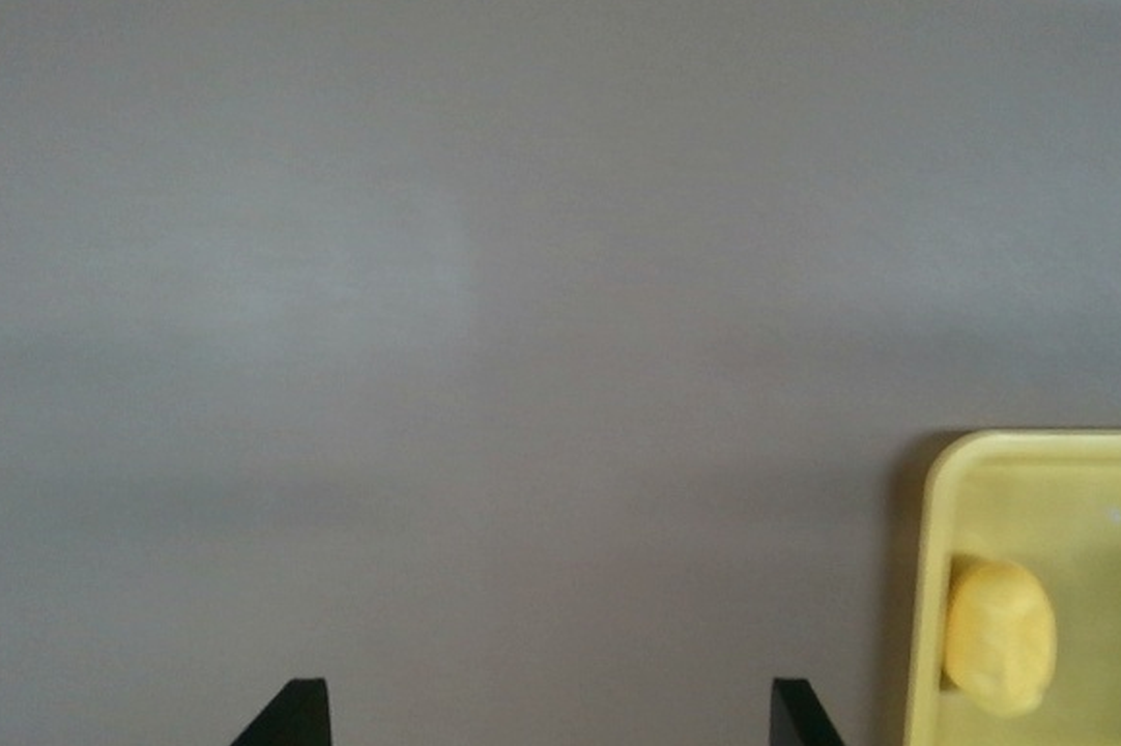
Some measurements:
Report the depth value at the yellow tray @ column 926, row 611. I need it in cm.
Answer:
46.1
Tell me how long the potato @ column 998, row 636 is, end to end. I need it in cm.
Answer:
9.1
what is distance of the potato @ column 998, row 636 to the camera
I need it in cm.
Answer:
43.1
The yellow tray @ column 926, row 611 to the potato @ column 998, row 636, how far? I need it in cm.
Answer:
4.2
